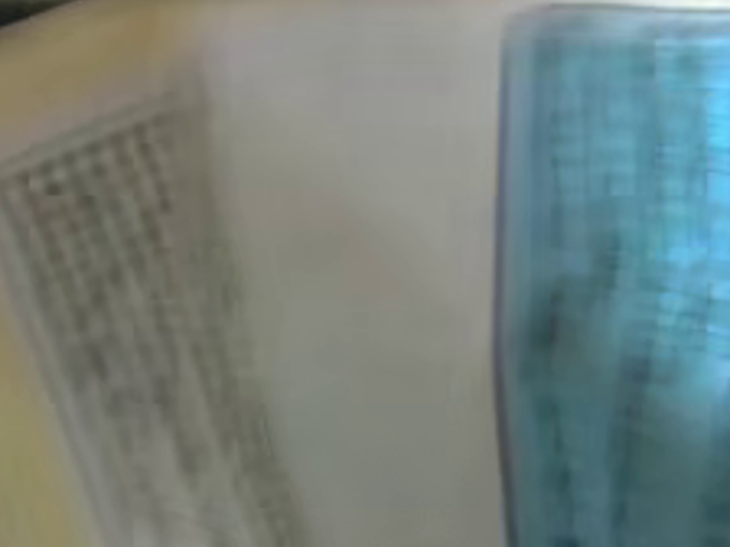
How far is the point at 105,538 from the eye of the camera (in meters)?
0.138

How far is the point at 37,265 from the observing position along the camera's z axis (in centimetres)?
14.2

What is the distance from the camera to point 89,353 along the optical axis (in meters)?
0.141

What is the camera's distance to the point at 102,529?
0.455 ft

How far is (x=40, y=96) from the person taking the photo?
0.145 metres

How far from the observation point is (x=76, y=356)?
0.141 m

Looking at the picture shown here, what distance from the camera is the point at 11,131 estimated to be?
0.144 m

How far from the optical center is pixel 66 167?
0.144m
